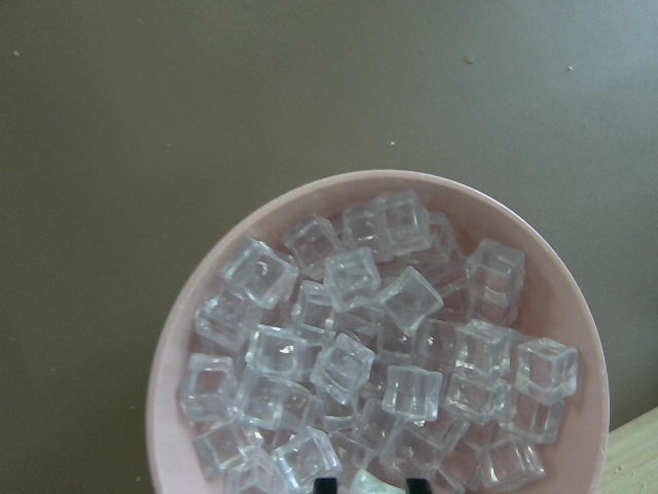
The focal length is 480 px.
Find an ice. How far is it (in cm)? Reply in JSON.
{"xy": [312, 241], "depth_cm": 22.7}
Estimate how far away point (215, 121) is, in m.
0.287
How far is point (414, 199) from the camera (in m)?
0.222
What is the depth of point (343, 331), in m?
0.243
